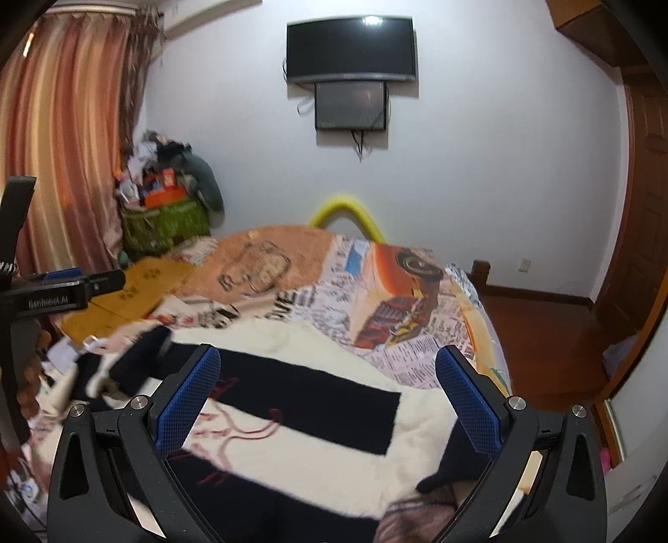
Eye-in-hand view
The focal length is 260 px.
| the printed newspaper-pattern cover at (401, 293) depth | 62.5 cm |
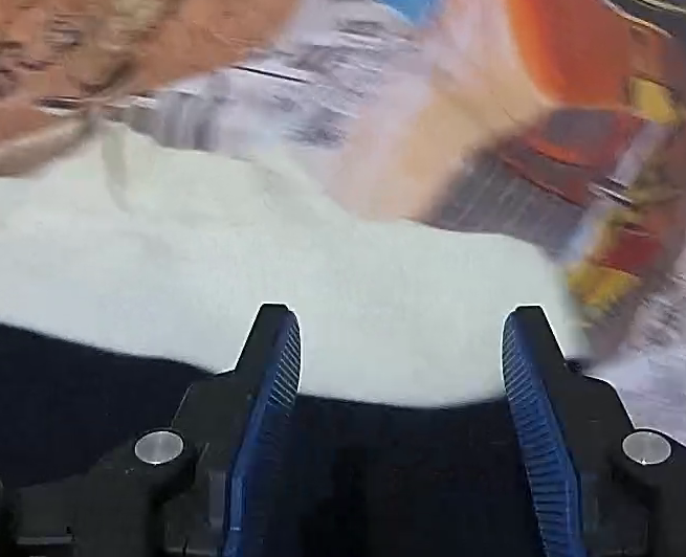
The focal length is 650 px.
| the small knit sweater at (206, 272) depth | 26.9 cm |
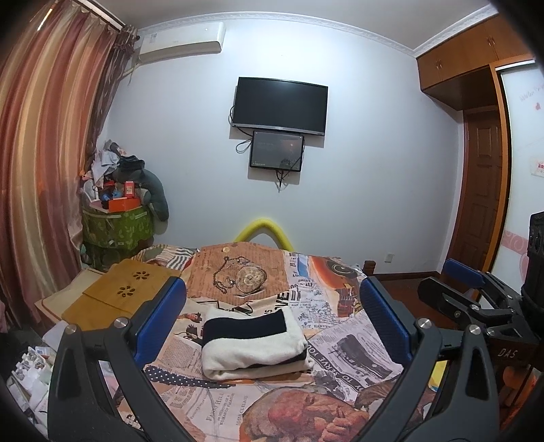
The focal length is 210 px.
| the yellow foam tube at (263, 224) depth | 171.8 cm |
